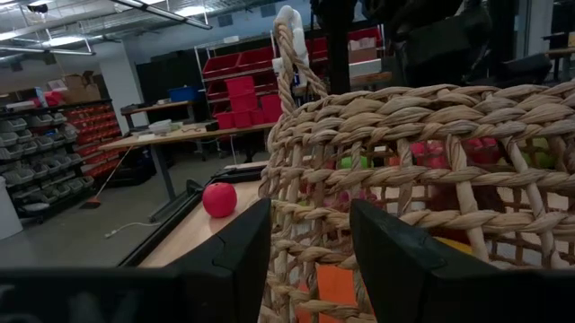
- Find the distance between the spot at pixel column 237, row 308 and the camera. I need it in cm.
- 5.7 centimetres
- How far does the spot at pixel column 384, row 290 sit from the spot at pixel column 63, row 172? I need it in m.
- 4.528 metres
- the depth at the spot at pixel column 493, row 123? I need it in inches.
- 5.3 inches
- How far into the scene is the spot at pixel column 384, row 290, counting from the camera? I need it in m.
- 0.080 metres
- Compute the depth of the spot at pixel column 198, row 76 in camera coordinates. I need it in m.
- 4.637 metres
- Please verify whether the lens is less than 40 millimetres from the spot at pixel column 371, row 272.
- no
